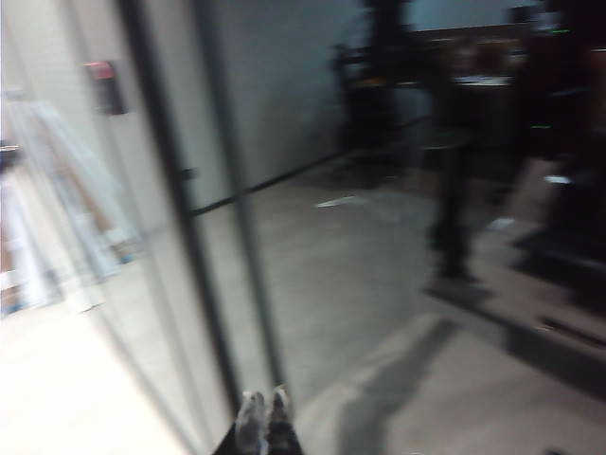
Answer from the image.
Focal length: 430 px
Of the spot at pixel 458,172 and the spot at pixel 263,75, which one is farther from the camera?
The spot at pixel 263,75.

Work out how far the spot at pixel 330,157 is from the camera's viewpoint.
3.92 m.

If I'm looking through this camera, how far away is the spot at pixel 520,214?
1.34 m.

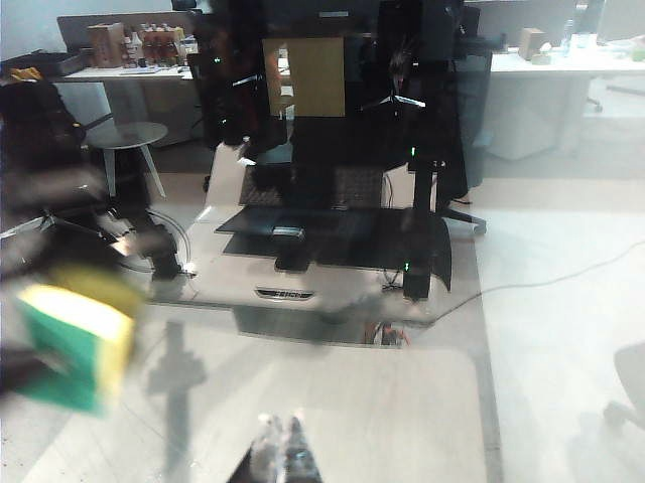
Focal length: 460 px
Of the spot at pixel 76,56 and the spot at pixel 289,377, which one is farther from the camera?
The spot at pixel 76,56.

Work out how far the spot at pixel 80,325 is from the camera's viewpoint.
0.37 m.

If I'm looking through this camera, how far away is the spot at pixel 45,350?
0.37 m.

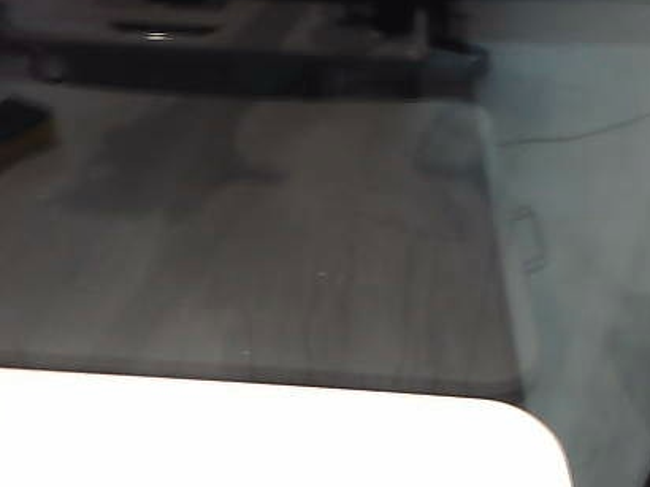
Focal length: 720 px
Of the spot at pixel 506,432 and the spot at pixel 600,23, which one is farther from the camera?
The spot at pixel 506,432.

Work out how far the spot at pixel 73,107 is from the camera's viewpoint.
0.41 m.

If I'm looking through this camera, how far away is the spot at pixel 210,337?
0.52 m.

